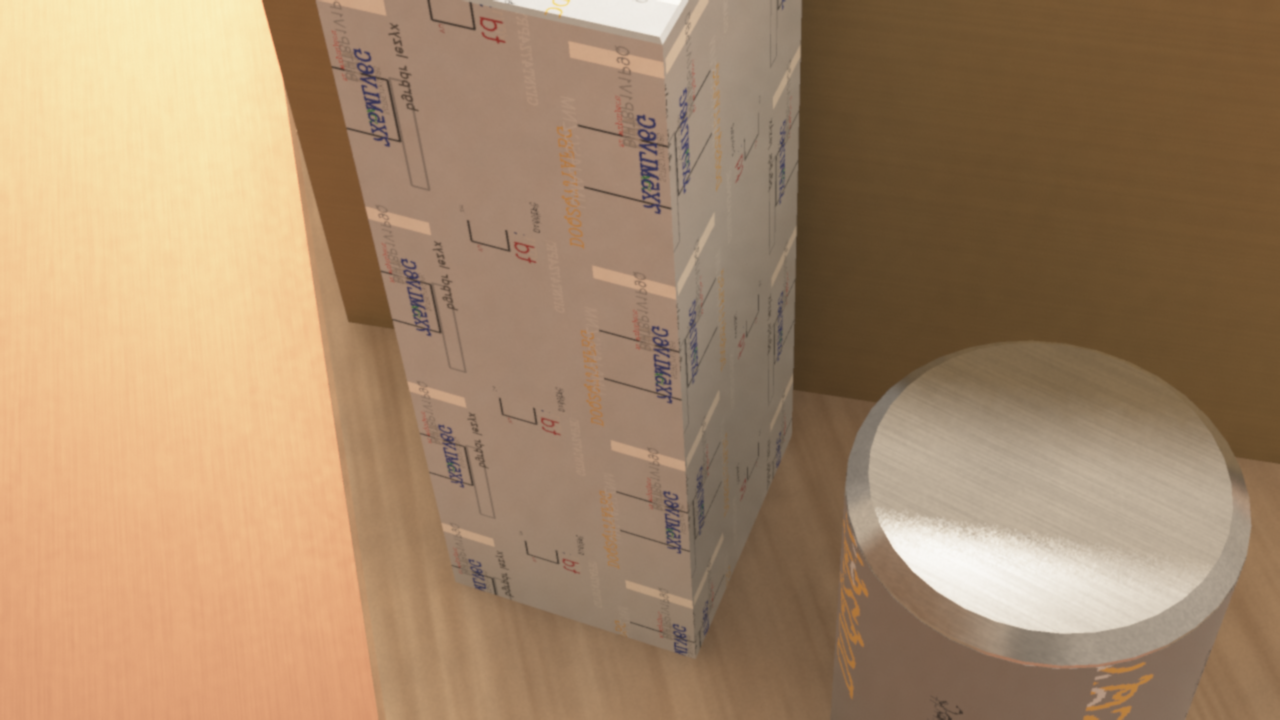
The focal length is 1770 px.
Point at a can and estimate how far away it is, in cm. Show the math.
Location: (1034, 542)
Opposite edges: (842, 530), (1250, 530)
Size in the image = 1250 − 842 = 408 px
Actual size ≈ 7.3 cm
Distance = focal length × actual size ÷ size in the image = 1770 × 7.3 ÷ 408 = 31.7 cm
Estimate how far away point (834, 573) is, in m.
0.446
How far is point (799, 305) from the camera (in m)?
0.458
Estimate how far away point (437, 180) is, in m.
0.332
